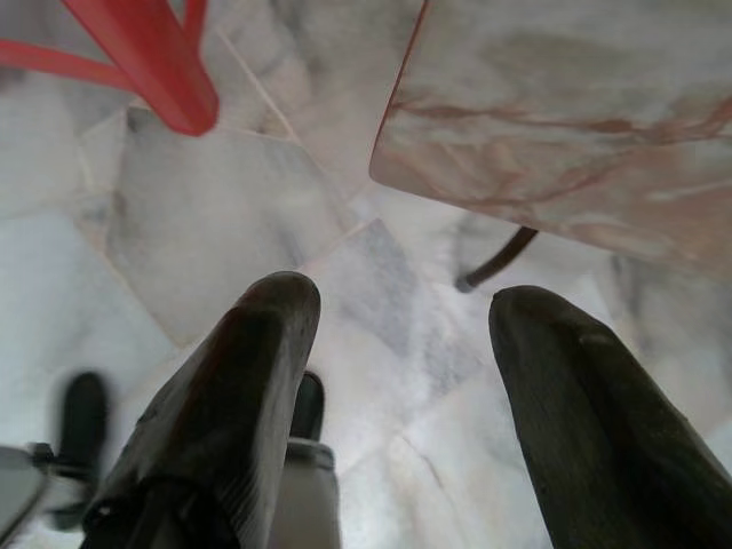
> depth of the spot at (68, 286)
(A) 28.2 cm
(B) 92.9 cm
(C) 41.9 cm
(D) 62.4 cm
(D) 62.4 cm
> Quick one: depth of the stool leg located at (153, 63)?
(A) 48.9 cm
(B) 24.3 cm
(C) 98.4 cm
(A) 48.9 cm
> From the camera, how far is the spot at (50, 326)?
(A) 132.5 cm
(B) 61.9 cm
(B) 61.9 cm
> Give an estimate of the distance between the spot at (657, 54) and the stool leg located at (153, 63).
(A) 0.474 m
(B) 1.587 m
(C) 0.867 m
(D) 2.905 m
(A) 0.474 m
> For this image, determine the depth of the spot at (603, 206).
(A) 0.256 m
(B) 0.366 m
(B) 0.366 m
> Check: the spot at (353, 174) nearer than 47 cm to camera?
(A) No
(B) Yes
(A) No
